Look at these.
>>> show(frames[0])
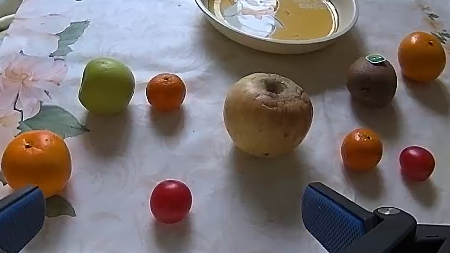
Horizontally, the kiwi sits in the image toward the right.
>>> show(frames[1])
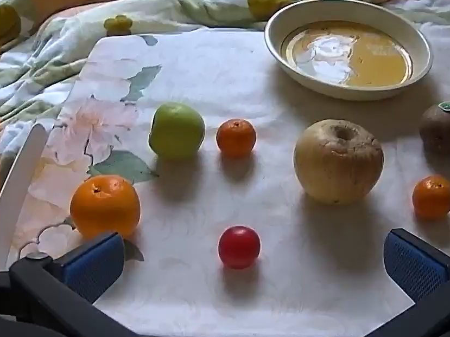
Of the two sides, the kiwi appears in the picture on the right.
